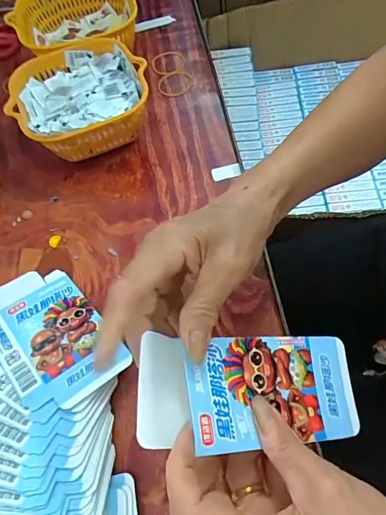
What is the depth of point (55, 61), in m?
0.402
